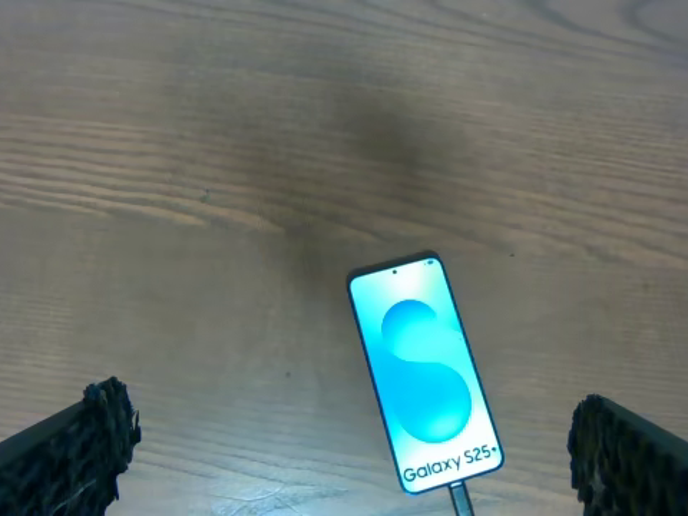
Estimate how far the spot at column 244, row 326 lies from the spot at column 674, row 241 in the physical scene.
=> 35.0 cm
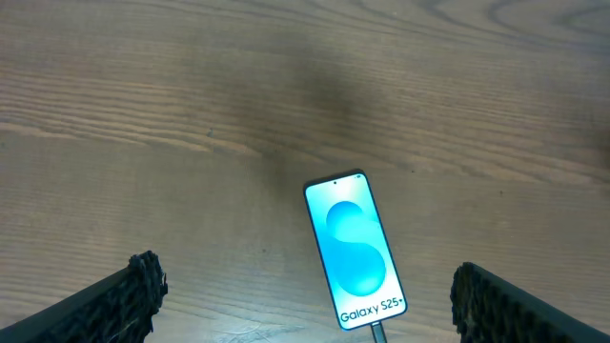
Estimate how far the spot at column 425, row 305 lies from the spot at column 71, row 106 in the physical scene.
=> 47.1 cm
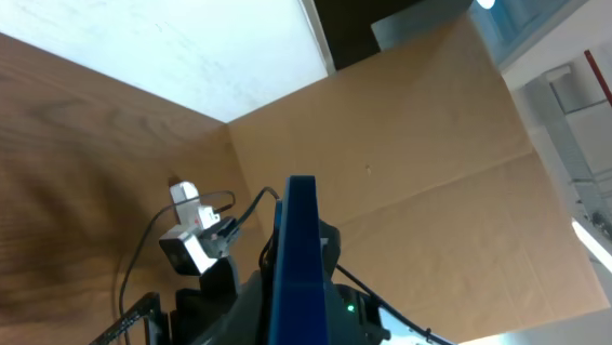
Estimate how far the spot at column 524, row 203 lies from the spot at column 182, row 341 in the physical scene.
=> 86.5 cm
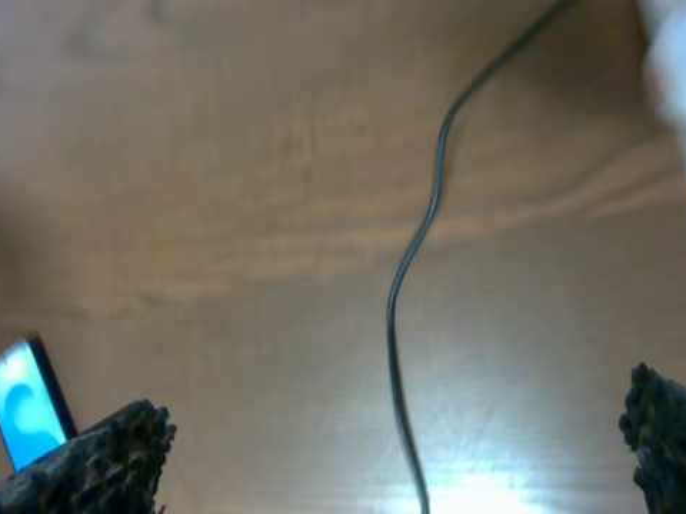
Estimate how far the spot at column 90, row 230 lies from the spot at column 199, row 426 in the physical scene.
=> 19.6 cm
